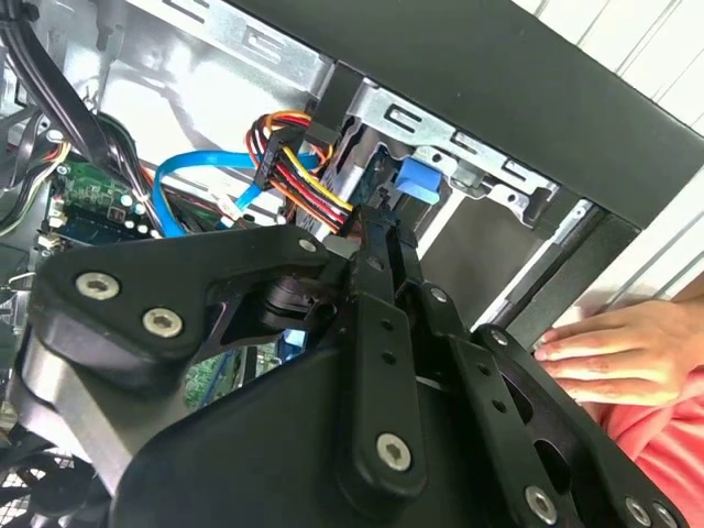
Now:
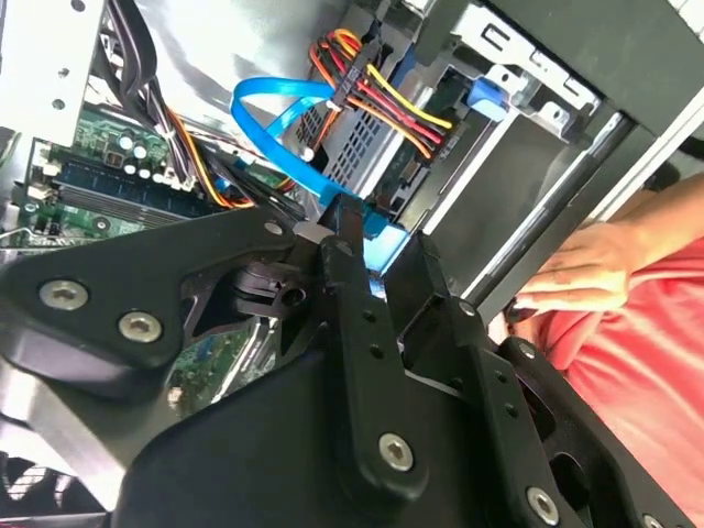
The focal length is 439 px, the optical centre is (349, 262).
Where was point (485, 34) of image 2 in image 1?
[390, 115]
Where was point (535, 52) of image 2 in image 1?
[456, 133]
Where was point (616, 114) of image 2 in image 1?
[582, 201]
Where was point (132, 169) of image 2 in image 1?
[131, 224]
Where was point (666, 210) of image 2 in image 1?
out of view
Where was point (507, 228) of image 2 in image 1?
[472, 317]
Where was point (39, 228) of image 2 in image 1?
hidden
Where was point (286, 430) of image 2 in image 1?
on the gripper
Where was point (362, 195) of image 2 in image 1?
hidden
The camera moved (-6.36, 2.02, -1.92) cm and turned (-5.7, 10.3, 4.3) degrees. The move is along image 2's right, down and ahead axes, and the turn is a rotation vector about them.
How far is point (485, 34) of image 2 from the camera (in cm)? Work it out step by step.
In image 1: (390, 115)
Lens distortion: small
With the camera's turn undone = (390, 115) rotated by (5.7, -10.3, -4.3) degrees = (298, 64)
Parallax in x = 298 - 485 = -187 px
Pixels from centre = 298 - 349 = -51 px
Depth = (focal length * move right - pixels from centre * move ahead) / parallax = (439 * (-6.36) - (-51) * (-1.92)) / (-187) = (-2792.04 - 97.92) / (-187) = -2889.96 / (-187) = 15.5 cm
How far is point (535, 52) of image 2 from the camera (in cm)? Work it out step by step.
In image 1: (456, 133)
Lens distortion: small
With the camera's turn undone = (456, 133) rotated by (5.7, -10.3, -4.3) degrees = (366, 83)
Parallax in x = 366 - 535 = -169 px
Pixels from centre = 366 - 349 = 17 px
Depth = (focal length * move right - pixels from centre * move ahead) / parallax = (439 * (-6.36) - 17 * (-1.92)) / (-169) = (-2792.04 - (-32.64)) / (-169) = -2759.4 / (-169) = 16.3 cm
